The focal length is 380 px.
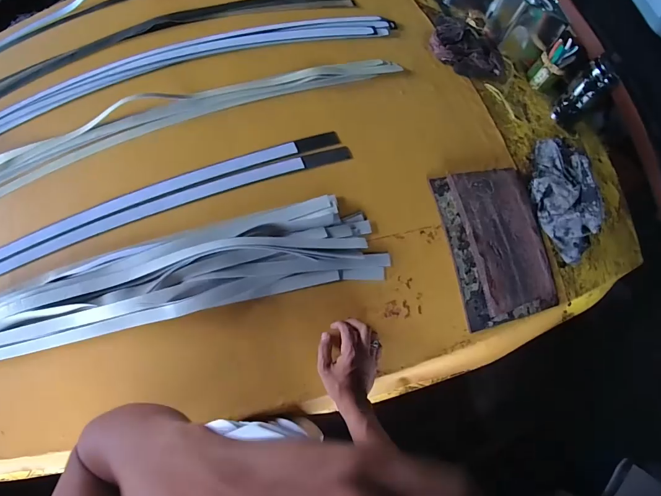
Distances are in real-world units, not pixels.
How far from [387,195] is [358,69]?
290 millimetres

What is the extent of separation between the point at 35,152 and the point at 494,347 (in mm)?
994

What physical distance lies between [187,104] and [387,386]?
0.64m

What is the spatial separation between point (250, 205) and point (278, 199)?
51mm

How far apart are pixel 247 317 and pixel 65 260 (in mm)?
344

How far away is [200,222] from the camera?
0.64 metres

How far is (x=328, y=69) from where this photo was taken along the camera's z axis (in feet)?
2.42

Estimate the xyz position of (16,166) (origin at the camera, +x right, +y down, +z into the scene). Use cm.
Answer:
(-62.7, -19.7, 57.7)

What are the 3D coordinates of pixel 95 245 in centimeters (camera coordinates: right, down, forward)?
(-40.5, -1.5, 57.5)

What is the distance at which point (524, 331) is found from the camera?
69.9 centimetres

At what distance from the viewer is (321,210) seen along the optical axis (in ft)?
2.17

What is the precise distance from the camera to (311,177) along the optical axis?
2.274ft

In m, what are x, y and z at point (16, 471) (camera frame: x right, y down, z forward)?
(-0.623, 0.447, 0.474)

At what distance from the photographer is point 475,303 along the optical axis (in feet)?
2.21

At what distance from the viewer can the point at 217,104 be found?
67.4cm

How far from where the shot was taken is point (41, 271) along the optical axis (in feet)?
1.78

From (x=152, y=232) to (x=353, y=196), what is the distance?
1.195 feet

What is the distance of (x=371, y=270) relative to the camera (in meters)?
0.66
